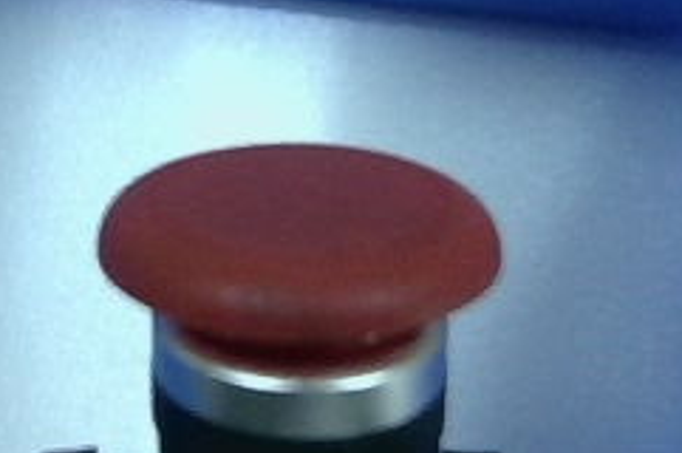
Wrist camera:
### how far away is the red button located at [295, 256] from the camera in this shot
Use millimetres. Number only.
126

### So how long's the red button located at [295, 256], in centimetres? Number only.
4.0

